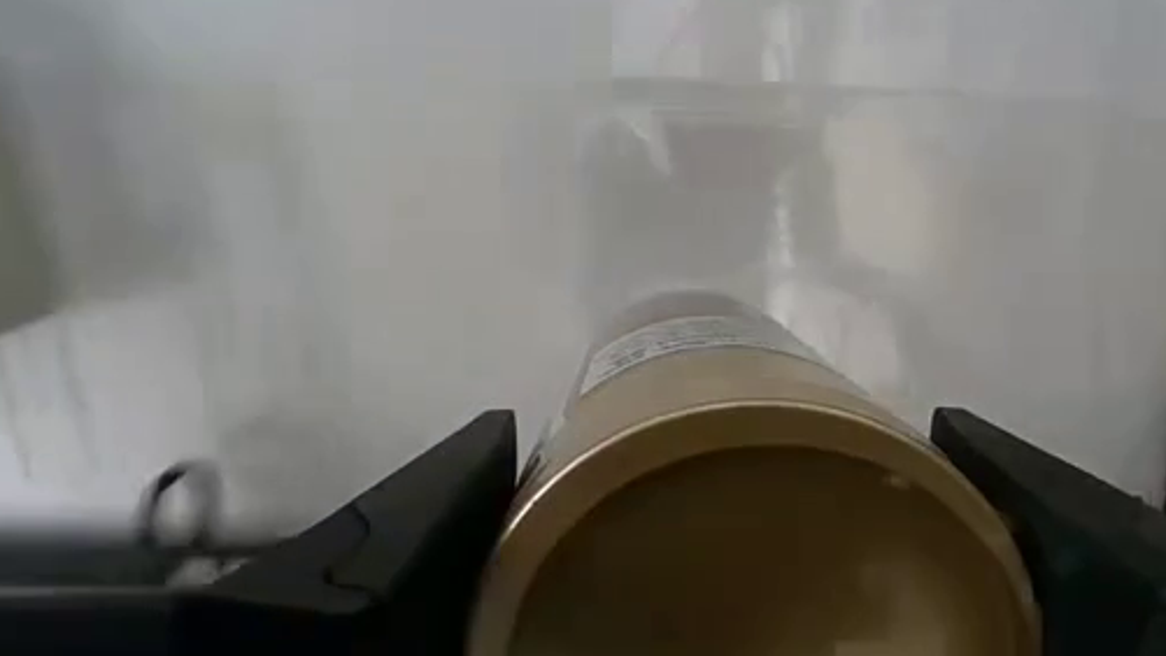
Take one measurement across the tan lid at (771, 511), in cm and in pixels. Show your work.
Actual span ≈ 4.7 cm
Endpoints: (510, 511), (992, 511)
Span in the image = 992 - 510 = 482 px
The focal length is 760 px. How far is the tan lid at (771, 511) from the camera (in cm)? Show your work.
Depth = focal length * actual span / span in the image = 760 * 4.7 / 482 = 7.4 cm
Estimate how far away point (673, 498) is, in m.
0.073
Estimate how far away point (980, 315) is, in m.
0.319
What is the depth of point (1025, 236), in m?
0.310
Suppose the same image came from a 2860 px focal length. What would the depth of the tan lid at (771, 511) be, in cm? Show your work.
Depth = focal length * actual span / span in the image = 2860 * 4.7 / 482 = 27.9 cm
